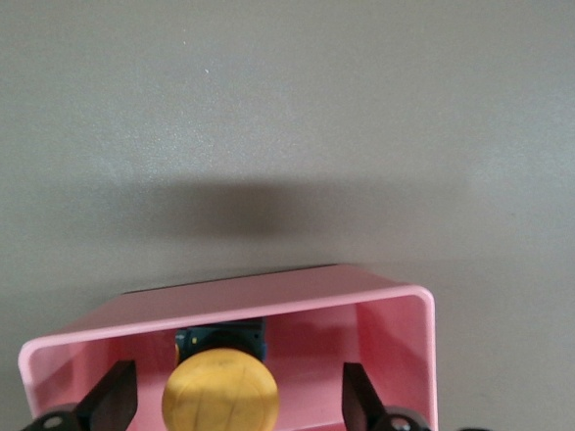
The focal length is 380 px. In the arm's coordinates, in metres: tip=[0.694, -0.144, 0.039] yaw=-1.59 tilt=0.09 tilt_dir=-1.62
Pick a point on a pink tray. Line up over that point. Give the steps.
Pink tray: at (247, 295)
Going straight down, the gripper lands at: (242, 374)
Offset right in the image ≈ 0.002 m
Offset up in the image ≈ 0.036 m
Image right, in the arm's axes = (cos(yaw), sin(yaw)) = (cos(-1.59), sin(-1.59)) = (-0.019, -1.000)
Image up, in the arm's axes = (-sin(yaw), cos(yaw)) = (1.000, -0.019)
Move = offset right · image right + offset up · image up = 0.002 · (-0.019, -1.000) + 0.036 · (1.000, -0.019) = (0.036, -0.003) m
Goal = tip + move = (0.694, -0.144) + (0.036, -0.003) = (0.730, -0.147) m
Distance to move = √(0.036² + (-0.003)²) = 0.036 m
Already lined up (within 0.02 m)? 0.036 ≥ 0.02, so no
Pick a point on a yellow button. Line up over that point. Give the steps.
Yellow button: at (218, 404)
Going straight down, the gripper lands at: (242, 374)
Offset right in the image ≈ -0.009 m
Offset up in the image ≈ 0.011 m (as if seen from straight overhead; perspective puts the point's pixel below the landing spot)
Image right, in the arm's axes = (cos(yaw), sin(yaw)) = (cos(-1.59), sin(-1.59)) = (-0.019, -1.000)
Image up, in the arm's axes = (-sin(yaw), cos(yaw)) = (1.000, -0.019)
Move = offset right · image right + offset up · image up = -0.009 · (-0.019, -1.000) + 0.011 · (1.000, -0.019) = (0.011, 0.009) m
Goal = tip + move = (0.694, -0.144) + (0.011, 0.009) = (0.705, -0.135) m
Distance to move = √(0.011² + 0.009²) = 0.014 m
Already lined up (within 0.02 m)? 0.014 < 0.02, so yes
